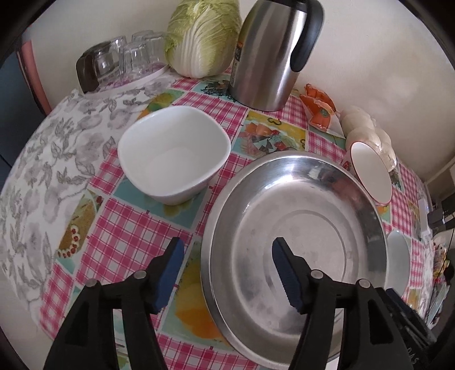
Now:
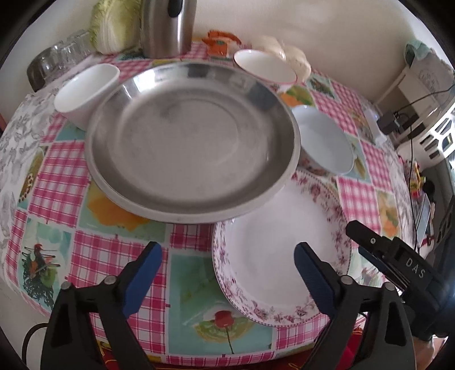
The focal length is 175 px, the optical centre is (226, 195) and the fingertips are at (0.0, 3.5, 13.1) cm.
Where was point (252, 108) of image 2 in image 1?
[357, 232]
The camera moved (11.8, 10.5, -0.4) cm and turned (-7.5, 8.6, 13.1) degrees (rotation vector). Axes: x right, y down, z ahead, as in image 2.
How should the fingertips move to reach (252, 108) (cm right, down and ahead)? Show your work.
In image 1: (357, 232)
Lens distortion: too large to triangulate
Depth ≈ 21.5 cm
Right of the camera ≈ 3.5 cm
Down from the camera ≈ -11.8 cm
Offset = (right, down, depth) - fingertips = (3.5, -11.8, 21.5) - (0.0, 3.5, 13.1) = (3.5, -15.3, 8.4) cm
Between the fingers? no
